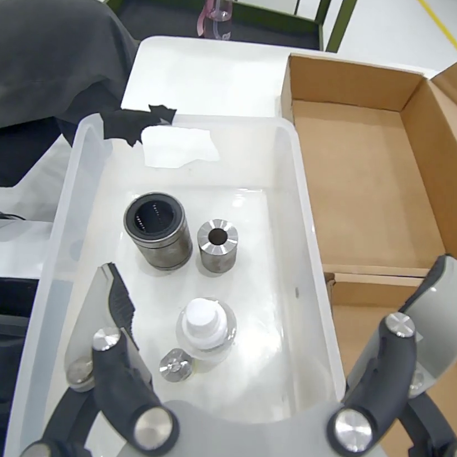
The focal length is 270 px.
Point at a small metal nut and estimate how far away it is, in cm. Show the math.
Pixel: (175, 366)
Endpoints: (165, 355), (187, 377)
Size in pixels = sqrt((187 - 165)**2 + (377 - 355)**2) = 31 px
Physical size ~ 2.5 cm
Depth = focal length * physical size / size in pixels = 270 * 2.5 / 31 = 21.8 cm
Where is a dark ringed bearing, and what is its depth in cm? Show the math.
Pixel: (156, 236)
Endpoints: (137, 247), (185, 214)
Size in pixels = sqrt((185 - 137)**2 + (247 - 214)**2) = 58 px
Physical size ~ 4.8 cm
Depth = focal length * physical size / size in pixels = 270 * 4.8 / 58 = 22.3 cm
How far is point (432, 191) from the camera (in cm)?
36.5
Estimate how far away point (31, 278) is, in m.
0.483
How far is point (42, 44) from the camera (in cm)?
38.9
